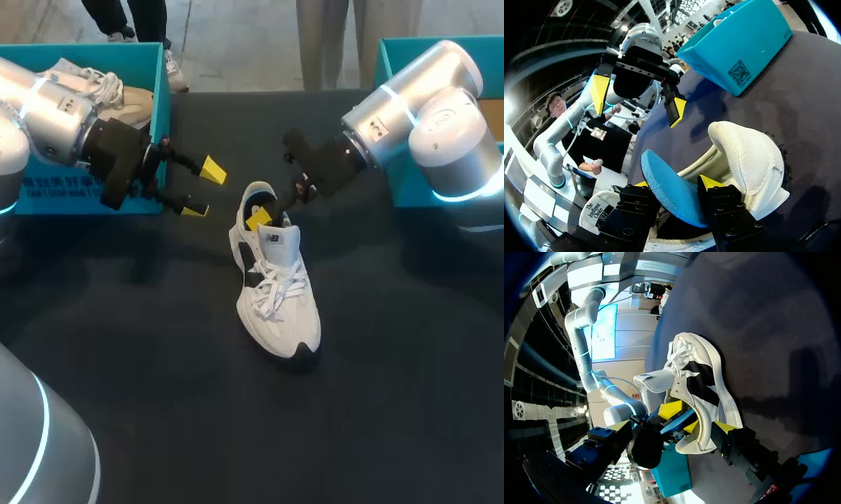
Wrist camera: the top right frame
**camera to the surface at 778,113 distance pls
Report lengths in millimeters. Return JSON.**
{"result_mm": 127}

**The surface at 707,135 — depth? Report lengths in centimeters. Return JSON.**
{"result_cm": 25.0}

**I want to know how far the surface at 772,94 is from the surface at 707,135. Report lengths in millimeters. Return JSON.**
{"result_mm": 161}

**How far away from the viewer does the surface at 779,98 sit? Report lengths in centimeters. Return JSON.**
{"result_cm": 13.3}

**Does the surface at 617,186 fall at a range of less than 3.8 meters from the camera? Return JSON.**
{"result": true}

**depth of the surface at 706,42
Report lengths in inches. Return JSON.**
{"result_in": 6.3}

